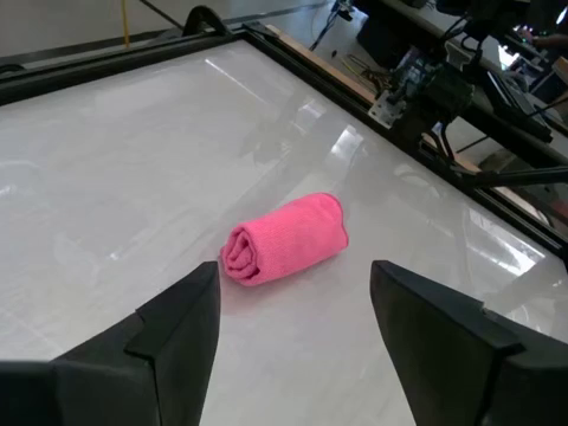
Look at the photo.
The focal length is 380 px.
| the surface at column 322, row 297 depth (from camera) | 376 mm |
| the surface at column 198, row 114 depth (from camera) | 482 mm |
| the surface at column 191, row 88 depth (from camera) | 518 mm |
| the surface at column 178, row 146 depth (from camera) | 422 mm |
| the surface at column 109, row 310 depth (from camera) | 263 mm |
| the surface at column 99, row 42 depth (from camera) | 2119 mm |
